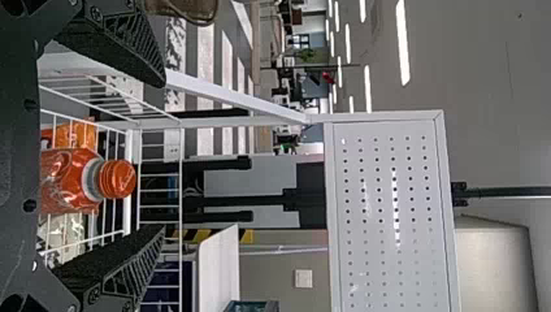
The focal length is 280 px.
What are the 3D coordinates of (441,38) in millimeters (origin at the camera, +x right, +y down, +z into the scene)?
(1746, -1230, 2941)

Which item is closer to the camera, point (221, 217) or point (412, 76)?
point (221, 217)

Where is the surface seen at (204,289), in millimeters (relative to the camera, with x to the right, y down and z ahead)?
(-282, 534, 1112)

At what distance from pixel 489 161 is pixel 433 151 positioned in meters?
2.252

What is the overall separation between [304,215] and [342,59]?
223.37 inches

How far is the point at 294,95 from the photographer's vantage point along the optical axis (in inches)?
263.21

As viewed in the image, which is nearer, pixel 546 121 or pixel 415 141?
pixel 415 141

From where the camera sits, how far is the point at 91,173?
262 mm

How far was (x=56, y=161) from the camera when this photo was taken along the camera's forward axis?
257 millimetres

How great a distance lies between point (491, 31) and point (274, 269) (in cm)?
250.5

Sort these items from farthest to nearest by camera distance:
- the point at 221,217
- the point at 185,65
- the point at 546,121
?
the point at 185,65, the point at 546,121, the point at 221,217

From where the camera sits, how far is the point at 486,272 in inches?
72.77

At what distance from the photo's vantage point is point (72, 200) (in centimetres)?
25.7

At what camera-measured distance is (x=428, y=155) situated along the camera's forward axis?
1.479 ft

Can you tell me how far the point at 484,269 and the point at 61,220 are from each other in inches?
91.39

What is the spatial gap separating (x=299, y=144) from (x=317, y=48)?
8.220ft

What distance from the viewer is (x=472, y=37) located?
244.6 cm

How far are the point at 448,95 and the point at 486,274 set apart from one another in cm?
169.2

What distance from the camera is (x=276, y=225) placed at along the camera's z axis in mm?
2057

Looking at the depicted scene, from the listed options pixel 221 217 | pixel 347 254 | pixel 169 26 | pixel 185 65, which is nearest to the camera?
pixel 347 254

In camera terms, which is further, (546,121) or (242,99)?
(546,121)

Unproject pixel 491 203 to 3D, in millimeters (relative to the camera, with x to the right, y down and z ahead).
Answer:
(1669, 375, 2151)

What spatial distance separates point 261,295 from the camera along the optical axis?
6.676 feet
